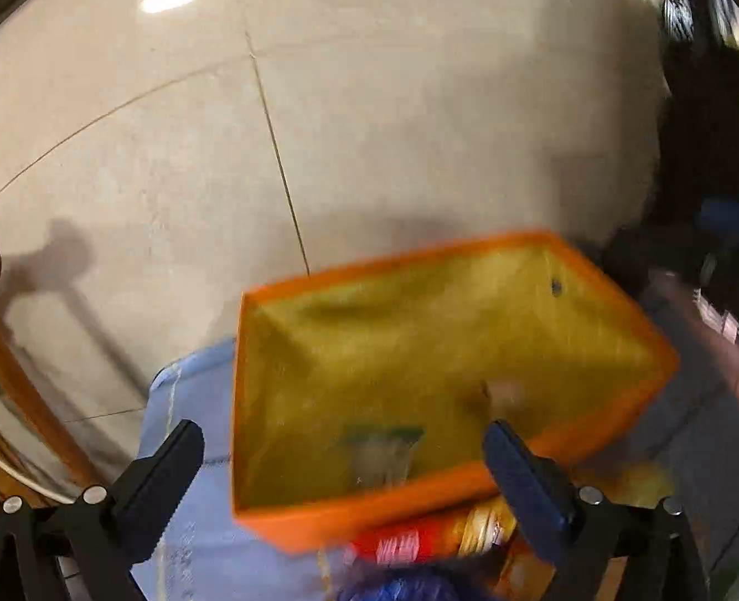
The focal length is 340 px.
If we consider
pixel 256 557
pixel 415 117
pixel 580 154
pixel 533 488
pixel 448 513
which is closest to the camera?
pixel 533 488

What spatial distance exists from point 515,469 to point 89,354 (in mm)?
509

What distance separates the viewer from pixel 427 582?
15.1cm

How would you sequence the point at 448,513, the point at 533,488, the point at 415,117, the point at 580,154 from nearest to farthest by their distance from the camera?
the point at 533,488, the point at 448,513, the point at 415,117, the point at 580,154

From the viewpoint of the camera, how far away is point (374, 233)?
35.6 centimetres

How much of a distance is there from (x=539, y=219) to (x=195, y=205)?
1.301 feet

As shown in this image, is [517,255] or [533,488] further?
[517,255]

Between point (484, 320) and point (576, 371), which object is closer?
point (576, 371)

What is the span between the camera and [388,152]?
0.31m

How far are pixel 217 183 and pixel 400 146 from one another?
0.18 meters

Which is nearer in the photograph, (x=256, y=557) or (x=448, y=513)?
(x=448, y=513)

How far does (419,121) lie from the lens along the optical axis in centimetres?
29.5

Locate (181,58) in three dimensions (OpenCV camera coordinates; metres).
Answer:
(-0.157, -0.219, 0.209)

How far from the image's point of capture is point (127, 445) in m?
0.47

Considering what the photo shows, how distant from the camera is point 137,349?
369mm

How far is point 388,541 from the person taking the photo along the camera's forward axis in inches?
6.09

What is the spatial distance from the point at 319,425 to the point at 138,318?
256 mm

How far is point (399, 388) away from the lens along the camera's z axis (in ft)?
1.11

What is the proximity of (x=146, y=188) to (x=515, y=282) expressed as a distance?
0.41 metres

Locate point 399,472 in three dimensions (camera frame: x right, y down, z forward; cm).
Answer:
(2.8, 14.6, 26.4)

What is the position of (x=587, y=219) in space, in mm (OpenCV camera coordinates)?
(306, -120, 399)

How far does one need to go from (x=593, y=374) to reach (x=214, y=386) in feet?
1.38

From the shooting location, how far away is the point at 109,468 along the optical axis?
50.4 centimetres
